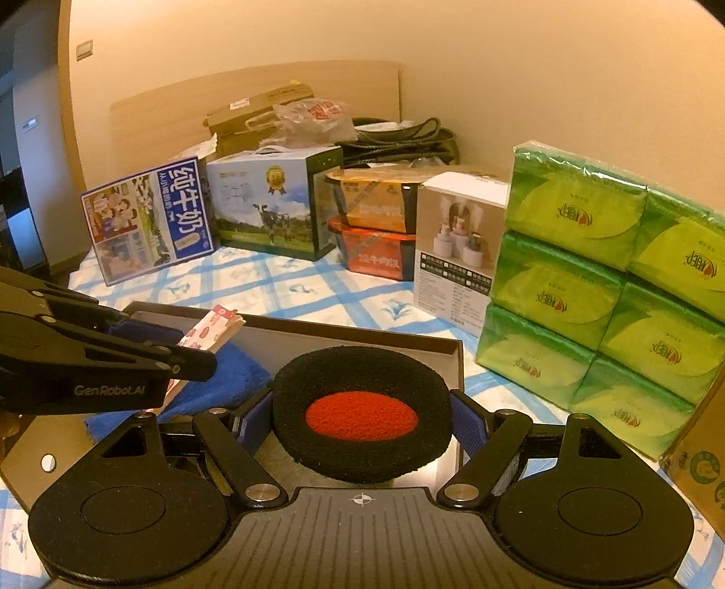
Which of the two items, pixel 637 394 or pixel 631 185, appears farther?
pixel 637 394

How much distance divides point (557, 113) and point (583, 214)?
0.778 metres

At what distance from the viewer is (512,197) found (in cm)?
28.9

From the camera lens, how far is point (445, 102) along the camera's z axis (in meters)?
1.151

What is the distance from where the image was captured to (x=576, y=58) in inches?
22.80

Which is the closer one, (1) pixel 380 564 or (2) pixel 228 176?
(1) pixel 380 564

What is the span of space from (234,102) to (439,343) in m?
1.388

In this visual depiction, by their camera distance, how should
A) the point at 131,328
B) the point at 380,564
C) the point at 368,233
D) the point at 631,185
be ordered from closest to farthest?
the point at 380,564 < the point at 131,328 < the point at 631,185 < the point at 368,233

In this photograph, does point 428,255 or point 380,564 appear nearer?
point 380,564

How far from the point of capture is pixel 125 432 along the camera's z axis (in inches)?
2.75

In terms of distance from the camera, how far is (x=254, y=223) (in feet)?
2.151

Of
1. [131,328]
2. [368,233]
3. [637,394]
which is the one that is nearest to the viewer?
[131,328]

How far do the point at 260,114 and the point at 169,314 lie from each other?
3.370 feet

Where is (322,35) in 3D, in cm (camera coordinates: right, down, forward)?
(-18.4, -126.2, 115.0)

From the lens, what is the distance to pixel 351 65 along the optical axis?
1.250 m

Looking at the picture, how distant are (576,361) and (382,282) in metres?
0.342

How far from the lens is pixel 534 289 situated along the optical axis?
30.6 cm

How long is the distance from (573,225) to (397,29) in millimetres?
1606

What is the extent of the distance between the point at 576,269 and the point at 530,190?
0.085m

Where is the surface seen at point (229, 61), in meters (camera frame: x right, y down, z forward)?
(-0.573, -1.077, 1.072)

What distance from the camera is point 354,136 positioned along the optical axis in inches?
40.61

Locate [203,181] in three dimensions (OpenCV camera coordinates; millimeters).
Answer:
(-344, -285, 636)

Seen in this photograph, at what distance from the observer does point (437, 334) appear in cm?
43.9
